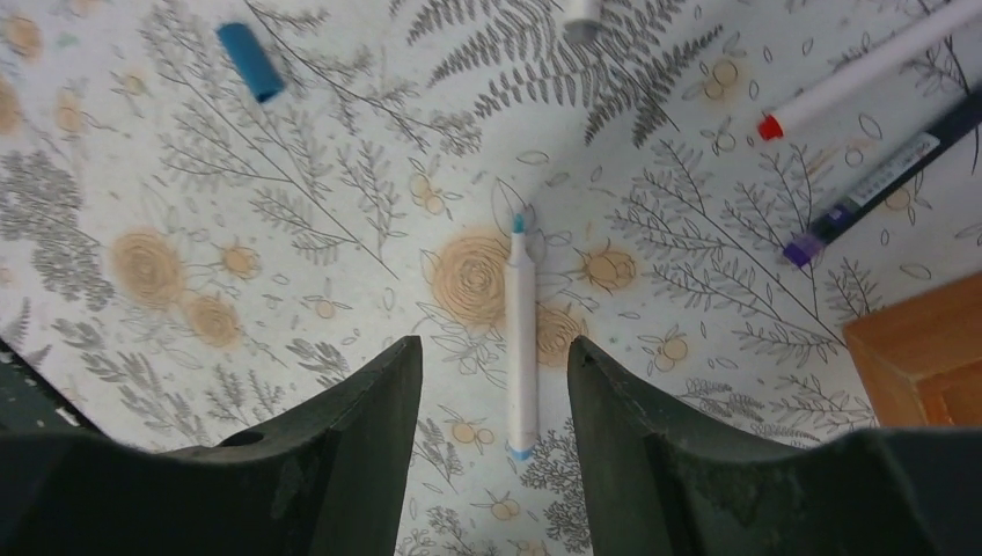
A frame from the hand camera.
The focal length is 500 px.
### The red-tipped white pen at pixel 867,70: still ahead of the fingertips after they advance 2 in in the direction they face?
Yes

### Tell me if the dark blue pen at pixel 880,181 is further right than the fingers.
Yes

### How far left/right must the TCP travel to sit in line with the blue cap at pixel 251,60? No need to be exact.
4 in left

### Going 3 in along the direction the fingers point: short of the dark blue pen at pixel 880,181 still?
No

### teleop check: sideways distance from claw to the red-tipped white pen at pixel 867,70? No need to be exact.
5 in right

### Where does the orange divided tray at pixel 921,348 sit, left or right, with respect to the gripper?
Right

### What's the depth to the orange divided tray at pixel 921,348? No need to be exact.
Around 6 in

